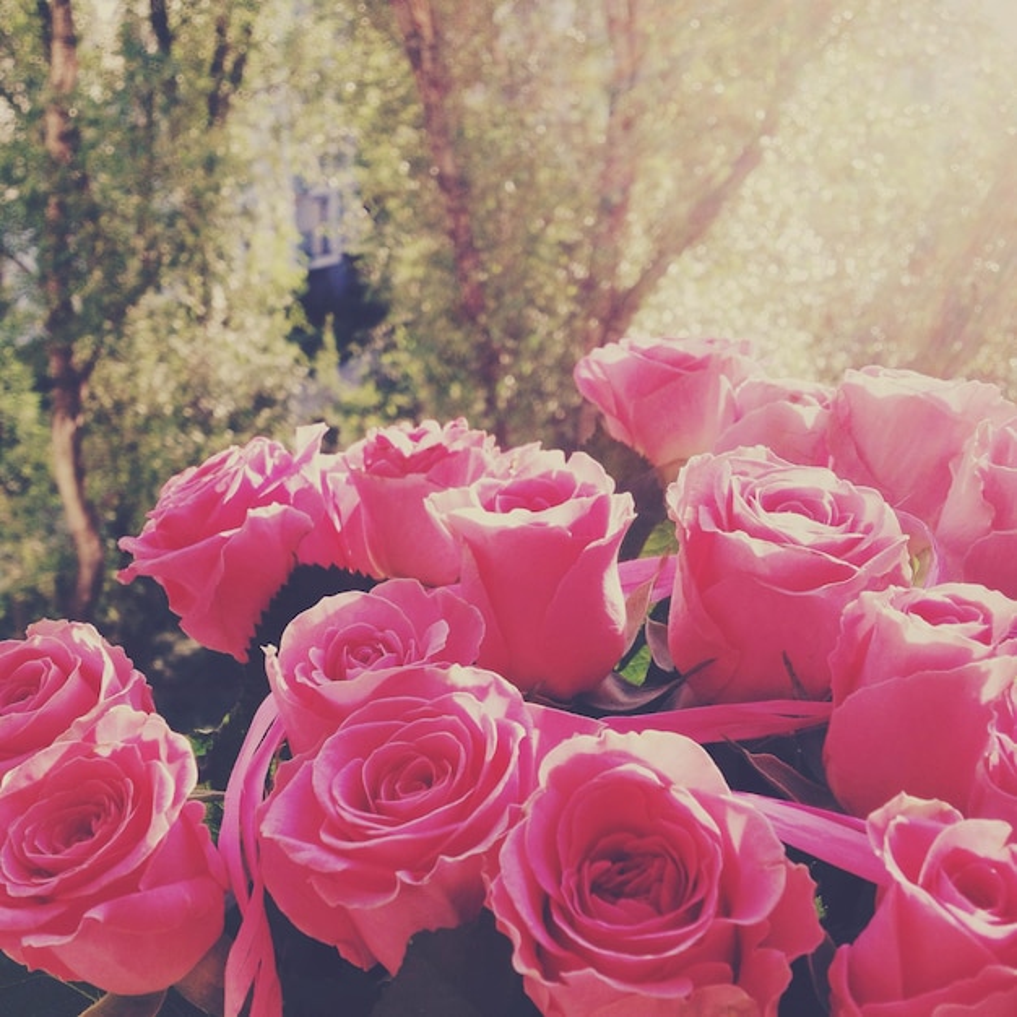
Please tell me how long the deep pink rose @ <397, 809> is.
Answer:
Measured end to end, the deep pink rose @ <397, 809> is approximately 0.076 meters.
Taking depth into account, what's the distance between the deep pink rose @ <397, 809> and the pink ribbon @ <249, 871>?
Answer:
The distance separating the deep pink rose @ <397, 809> and the pink ribbon @ <249, 871> is roughly 0.069 meters.
